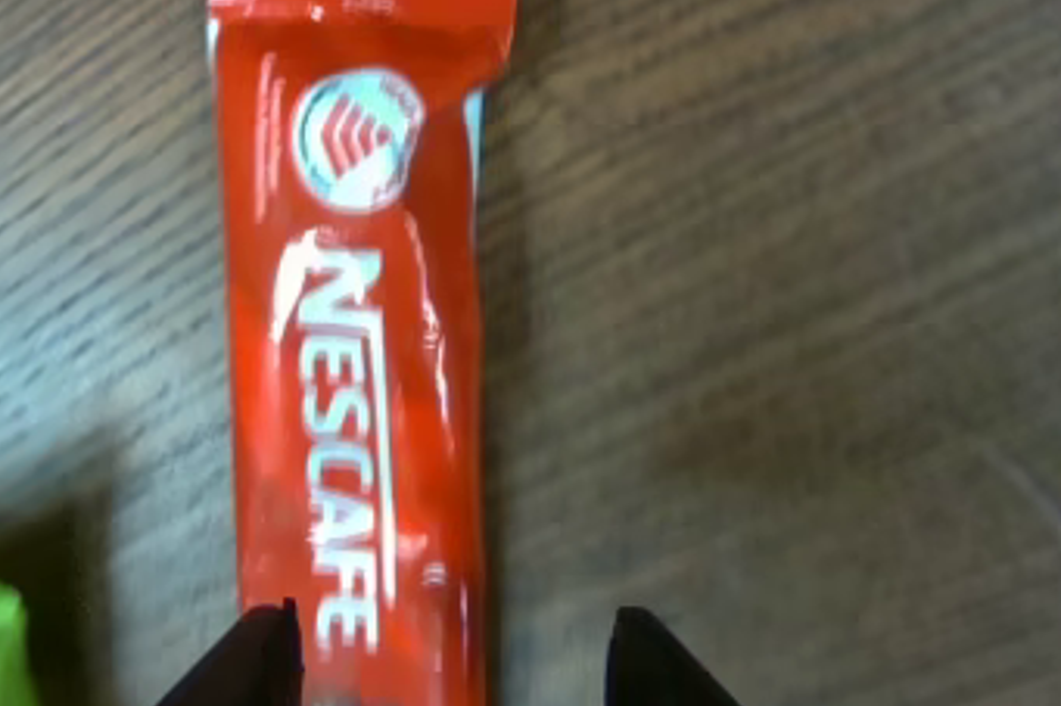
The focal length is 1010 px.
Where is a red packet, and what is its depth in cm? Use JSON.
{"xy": [359, 38], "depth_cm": 10.9}
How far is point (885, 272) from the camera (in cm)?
10.7
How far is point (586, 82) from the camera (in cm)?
11.2
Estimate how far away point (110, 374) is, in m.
0.131
